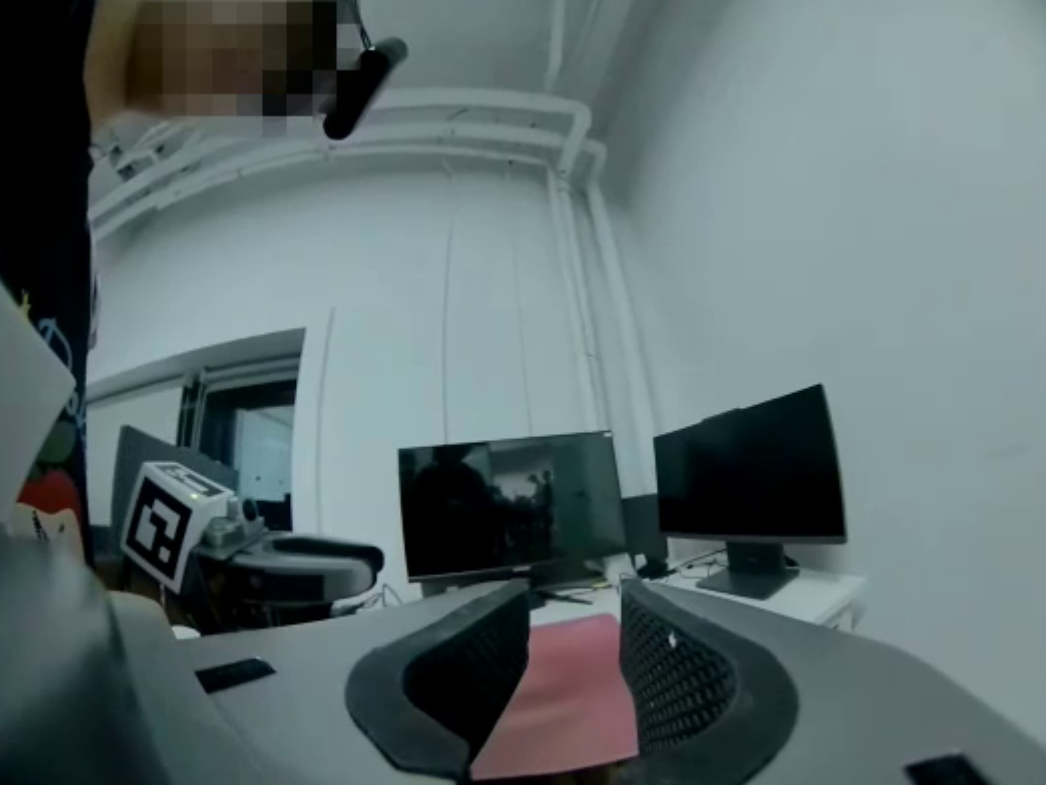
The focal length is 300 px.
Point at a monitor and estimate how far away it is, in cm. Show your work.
Location: (515, 503)
Opposite edges: (403, 516), (619, 498)
Size in pixels = √((619 - 403)² + (516 - 498)²) = 217 px
True size ≈ 60.4 cm
Depth = focal length × true size / size in pixels = 300 × 60.4 / 217 = 83.5 cm
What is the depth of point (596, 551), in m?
0.820
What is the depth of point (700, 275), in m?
1.077
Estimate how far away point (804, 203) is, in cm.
60.7
